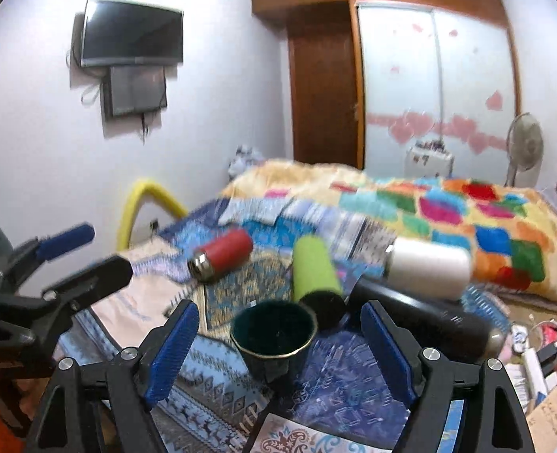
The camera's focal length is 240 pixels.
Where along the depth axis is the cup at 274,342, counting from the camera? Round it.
0.2 metres.
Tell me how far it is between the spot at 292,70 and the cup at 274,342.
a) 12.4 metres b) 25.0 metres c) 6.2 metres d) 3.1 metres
d
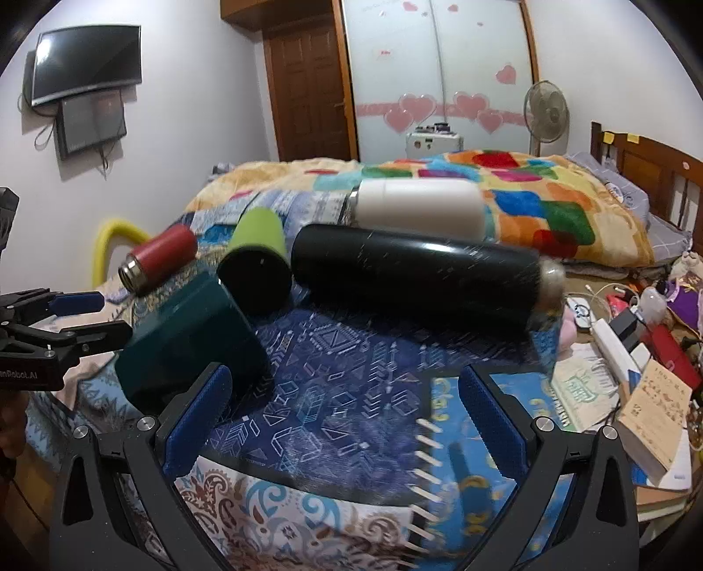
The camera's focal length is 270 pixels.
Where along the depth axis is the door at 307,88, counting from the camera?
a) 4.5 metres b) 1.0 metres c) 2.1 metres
c
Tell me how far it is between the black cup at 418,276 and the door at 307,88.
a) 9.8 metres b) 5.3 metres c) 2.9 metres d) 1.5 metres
c
